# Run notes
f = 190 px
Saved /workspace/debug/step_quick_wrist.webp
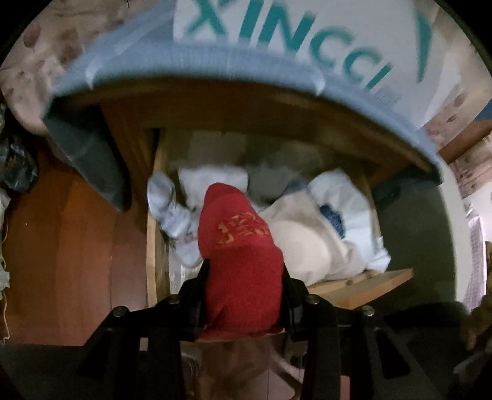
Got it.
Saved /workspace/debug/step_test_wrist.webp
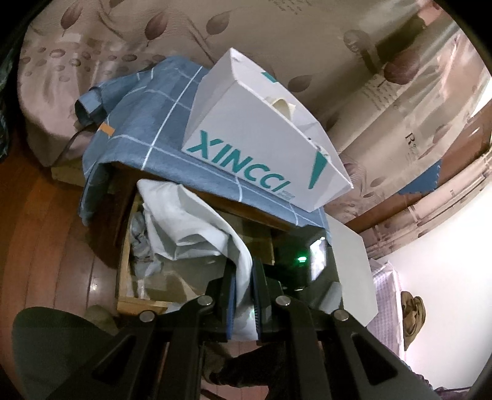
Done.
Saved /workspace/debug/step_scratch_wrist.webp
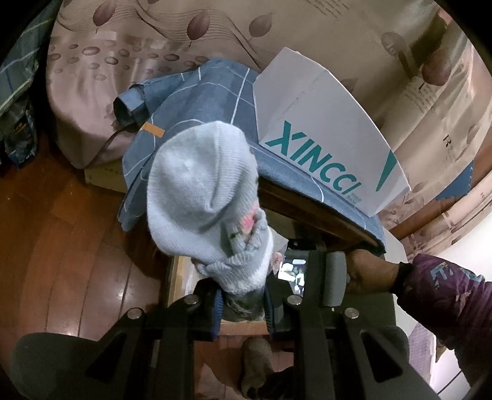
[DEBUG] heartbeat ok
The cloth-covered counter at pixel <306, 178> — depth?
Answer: The estimated depth of the cloth-covered counter at pixel <306, 178> from the camera is 0.222 meters.
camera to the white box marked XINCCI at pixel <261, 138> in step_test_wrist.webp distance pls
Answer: Along the camera's viewing axis, the white box marked XINCCI at pixel <261, 138> in step_test_wrist.webp is 0.214 meters out.
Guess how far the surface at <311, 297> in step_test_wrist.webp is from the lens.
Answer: The camera depth at the surface at <311, 297> in step_test_wrist.webp is 0.170 meters.
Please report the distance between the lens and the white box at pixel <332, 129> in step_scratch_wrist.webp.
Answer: The range from the camera to the white box at pixel <332, 129> in step_scratch_wrist.webp is 0.178 meters.
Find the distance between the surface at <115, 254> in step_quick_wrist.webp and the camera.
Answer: From where the picture was taken, the surface at <115, 254> in step_quick_wrist.webp is about 0.440 meters away.
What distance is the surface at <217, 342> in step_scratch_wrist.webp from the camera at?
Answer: Seen from the camera, the surface at <217, 342> in step_scratch_wrist.webp lies at a depth of 0.504 meters.
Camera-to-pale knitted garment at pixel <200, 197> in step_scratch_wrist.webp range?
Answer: Looking through the camera, the pale knitted garment at pixel <200, 197> in step_scratch_wrist.webp is about 0.072 meters away.
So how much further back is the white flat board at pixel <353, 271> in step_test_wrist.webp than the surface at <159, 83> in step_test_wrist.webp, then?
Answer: The depth offset of the white flat board at pixel <353, 271> in step_test_wrist.webp relative to the surface at <159, 83> in step_test_wrist.webp is 0.291 meters.
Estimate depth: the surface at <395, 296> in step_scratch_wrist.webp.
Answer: Measured from the camera, the surface at <395, 296> in step_scratch_wrist.webp is 0.334 meters away.
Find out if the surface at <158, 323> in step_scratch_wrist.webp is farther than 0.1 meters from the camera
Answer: no
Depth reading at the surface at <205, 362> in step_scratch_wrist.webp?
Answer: The distance from the camera to the surface at <205, 362> in step_scratch_wrist.webp is 0.448 meters.
